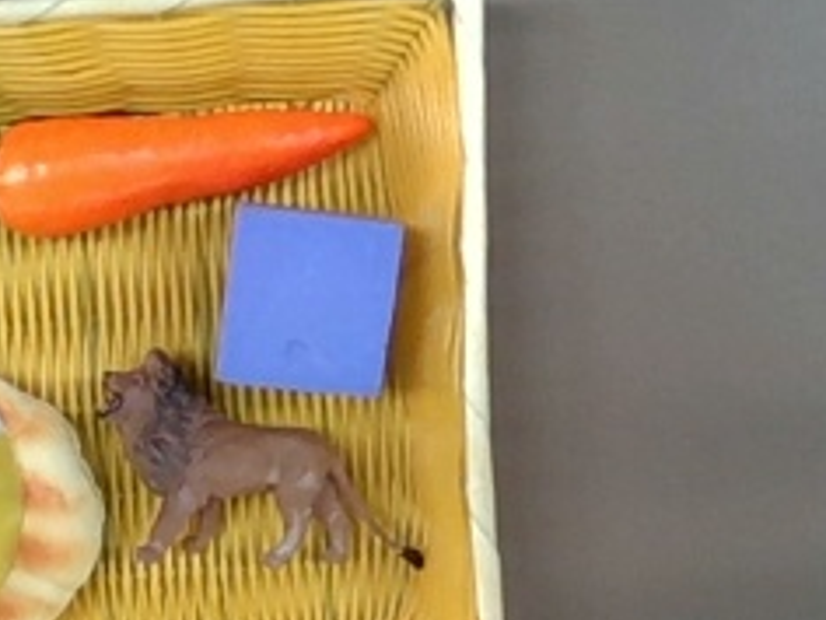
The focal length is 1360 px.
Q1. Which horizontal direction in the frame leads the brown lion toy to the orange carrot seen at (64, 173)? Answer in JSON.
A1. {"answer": "left"}

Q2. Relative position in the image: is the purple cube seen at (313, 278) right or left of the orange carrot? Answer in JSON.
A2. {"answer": "right"}

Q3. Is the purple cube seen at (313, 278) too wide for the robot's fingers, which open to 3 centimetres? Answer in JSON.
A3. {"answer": true}

